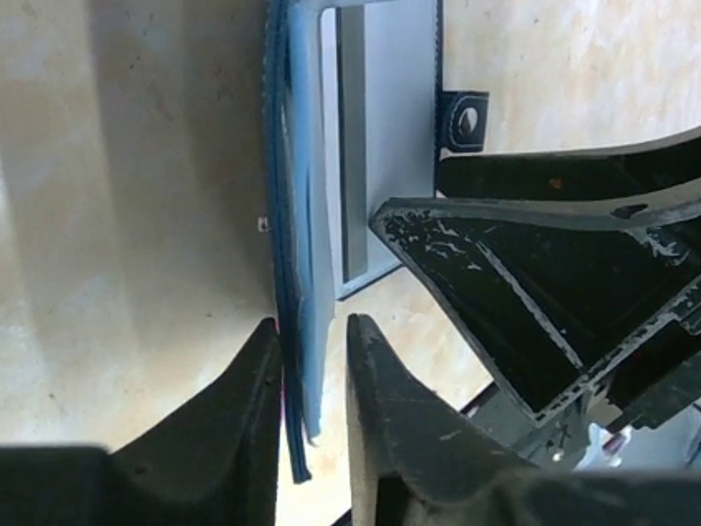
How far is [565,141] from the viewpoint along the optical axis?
0.38m

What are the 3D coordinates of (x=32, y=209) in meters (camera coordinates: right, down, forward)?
(-0.069, -0.011, 0.151)

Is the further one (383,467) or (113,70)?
(113,70)

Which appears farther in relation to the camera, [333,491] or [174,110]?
[333,491]

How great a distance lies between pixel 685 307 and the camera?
180mm

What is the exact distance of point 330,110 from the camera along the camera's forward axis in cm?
20.4

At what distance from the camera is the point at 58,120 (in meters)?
0.15

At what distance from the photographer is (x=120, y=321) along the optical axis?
0.18m

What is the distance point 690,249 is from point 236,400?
13.1 cm

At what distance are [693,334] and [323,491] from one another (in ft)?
0.46

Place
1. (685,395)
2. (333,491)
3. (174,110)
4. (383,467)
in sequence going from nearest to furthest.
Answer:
(383,467)
(174,110)
(685,395)
(333,491)

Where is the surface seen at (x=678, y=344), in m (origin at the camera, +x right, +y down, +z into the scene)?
(0.088, 0.022, 0.197)

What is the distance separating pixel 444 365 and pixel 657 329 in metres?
0.14

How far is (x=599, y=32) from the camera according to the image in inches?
14.94

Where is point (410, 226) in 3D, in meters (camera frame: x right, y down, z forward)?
(0.018, -0.011, 0.221)

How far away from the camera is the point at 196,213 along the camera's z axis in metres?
0.19

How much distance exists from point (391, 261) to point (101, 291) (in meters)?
0.11

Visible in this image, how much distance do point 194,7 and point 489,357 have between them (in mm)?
128

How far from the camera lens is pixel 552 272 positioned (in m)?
0.20

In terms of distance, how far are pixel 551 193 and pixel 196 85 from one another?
133mm

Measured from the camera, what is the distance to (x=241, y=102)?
192 mm

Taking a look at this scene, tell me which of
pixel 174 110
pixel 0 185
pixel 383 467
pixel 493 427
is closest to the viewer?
pixel 383 467
